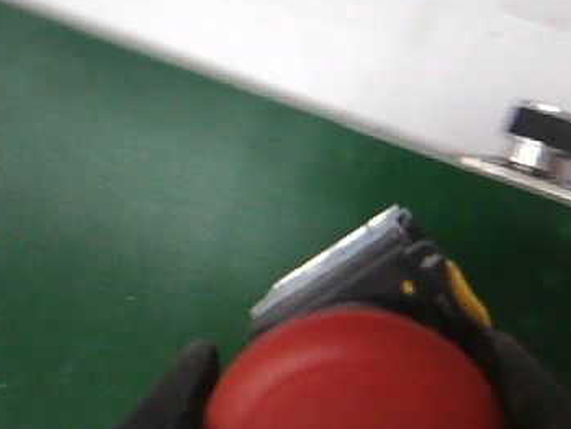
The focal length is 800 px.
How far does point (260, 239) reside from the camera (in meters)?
0.248

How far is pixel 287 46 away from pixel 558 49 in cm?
10.4

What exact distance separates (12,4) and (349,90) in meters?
0.123

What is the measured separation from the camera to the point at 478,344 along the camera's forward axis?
0.108 meters

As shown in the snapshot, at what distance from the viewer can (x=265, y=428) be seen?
8.7 cm

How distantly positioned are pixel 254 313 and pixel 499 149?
20.2 centimetres

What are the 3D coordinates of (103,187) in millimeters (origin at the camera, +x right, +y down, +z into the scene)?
(-56, -8, 253)

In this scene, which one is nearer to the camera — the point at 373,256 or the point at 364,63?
the point at 373,256

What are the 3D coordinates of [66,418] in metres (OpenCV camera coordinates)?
(-0.068, 0.063, 0.261)

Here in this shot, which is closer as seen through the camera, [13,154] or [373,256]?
[373,256]

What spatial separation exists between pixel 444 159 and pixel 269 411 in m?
0.164

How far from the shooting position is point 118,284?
0.255m

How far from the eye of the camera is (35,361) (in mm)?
260

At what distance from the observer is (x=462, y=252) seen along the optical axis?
0.240 meters

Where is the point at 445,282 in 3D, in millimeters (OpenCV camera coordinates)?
(21, 9, 106)

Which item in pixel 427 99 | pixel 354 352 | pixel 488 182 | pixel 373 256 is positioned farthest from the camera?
pixel 427 99

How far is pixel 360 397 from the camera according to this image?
8.6 cm

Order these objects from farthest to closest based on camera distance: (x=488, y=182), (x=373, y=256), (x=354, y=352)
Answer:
(x=488, y=182) → (x=373, y=256) → (x=354, y=352)

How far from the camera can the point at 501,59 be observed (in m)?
0.302

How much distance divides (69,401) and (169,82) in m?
0.104

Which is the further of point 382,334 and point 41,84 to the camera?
point 41,84

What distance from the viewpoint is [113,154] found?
25.2 centimetres

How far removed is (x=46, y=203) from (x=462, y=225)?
0.128 metres
